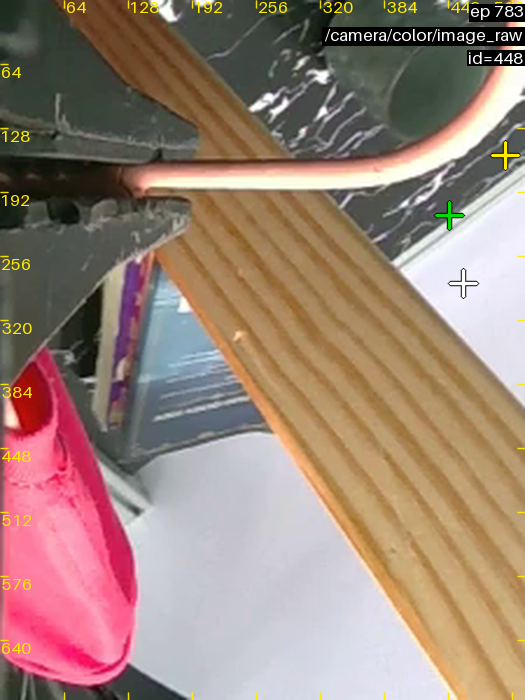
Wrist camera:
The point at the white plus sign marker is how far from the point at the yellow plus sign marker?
151 mm
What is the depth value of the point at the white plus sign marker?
954 mm
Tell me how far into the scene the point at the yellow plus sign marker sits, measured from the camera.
862 mm
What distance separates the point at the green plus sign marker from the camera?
883 mm
